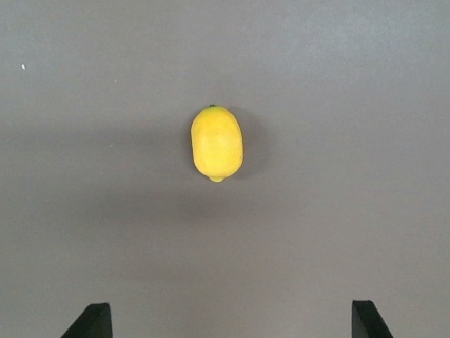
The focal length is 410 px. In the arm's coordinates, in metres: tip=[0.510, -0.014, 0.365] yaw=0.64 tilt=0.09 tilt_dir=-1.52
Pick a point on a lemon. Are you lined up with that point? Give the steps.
Lemon: at (215, 129)
Where the gripper would land: (262, 151)
Error right in the image ≈ -0.051 m
Error up in the image ≈ 0.037 m
Image right, in the arm's axes = (cos(yaw), sin(yaw)) = (cos(0.64), sin(0.64)) = (0.802, 0.597)
Image up, in the arm's axes = (-sin(yaw), cos(yaw)) = (-0.597, 0.802)
Move = error right * image right + error up * image up = -0.051 * (0.802, 0.597) + 0.037 * (-0.597, 0.802) = (-0.063, -0.001) m
New position = tip + move = (0.510, -0.014) + (-0.063, -0.001) = (0.447, -0.015) m
Length of the move = sqrt((-0.063)^2 + (-0.001)^2) = 0.063 m
Lined up (within 0.02 m)? 0.063 >= 0.02, so no
